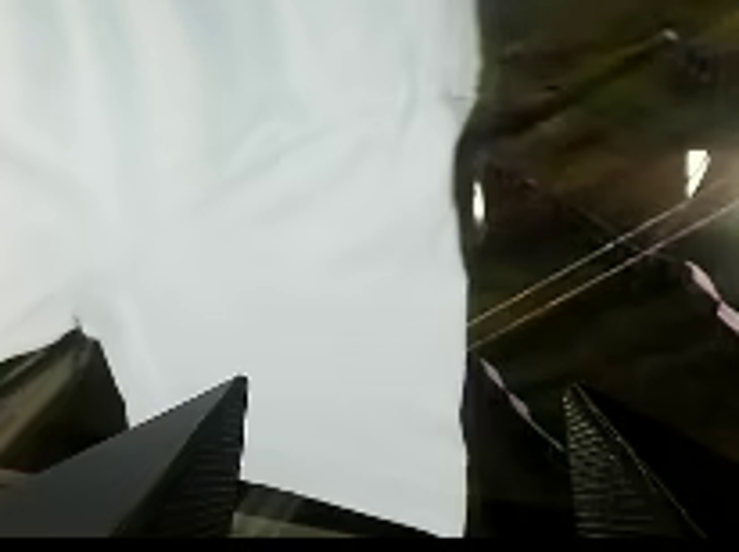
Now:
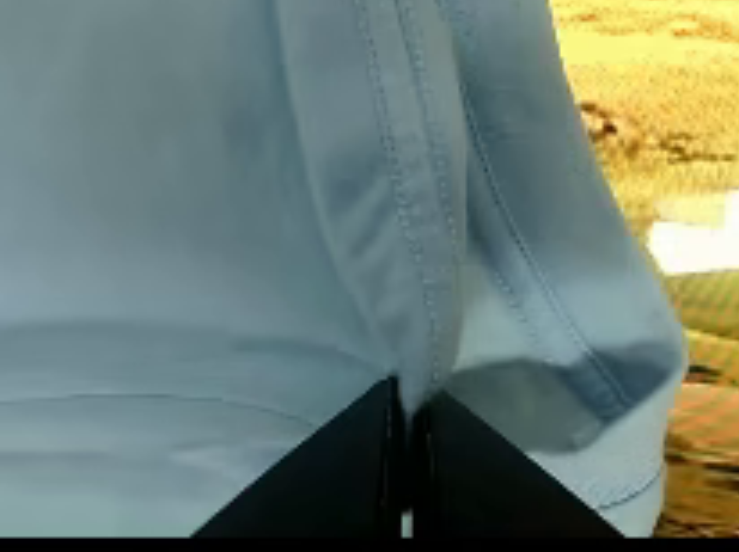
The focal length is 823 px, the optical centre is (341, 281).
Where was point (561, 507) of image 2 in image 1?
on the gripper
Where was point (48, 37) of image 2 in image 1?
out of view
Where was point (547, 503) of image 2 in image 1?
on the gripper
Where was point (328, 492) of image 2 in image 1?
on the gripper
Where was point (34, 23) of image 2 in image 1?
out of view
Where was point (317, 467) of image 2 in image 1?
on the gripper
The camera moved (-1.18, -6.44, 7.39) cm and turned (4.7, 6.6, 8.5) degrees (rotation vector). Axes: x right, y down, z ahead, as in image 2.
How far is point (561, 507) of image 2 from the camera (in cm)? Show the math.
Same point in image 1: it moves with the camera, so can't triangulate
Depth by eye ≈ 10.7 cm
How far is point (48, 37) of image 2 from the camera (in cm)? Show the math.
Same point in image 1: out of view, so can't triangulate
Depth by eye ≈ 16.4 cm
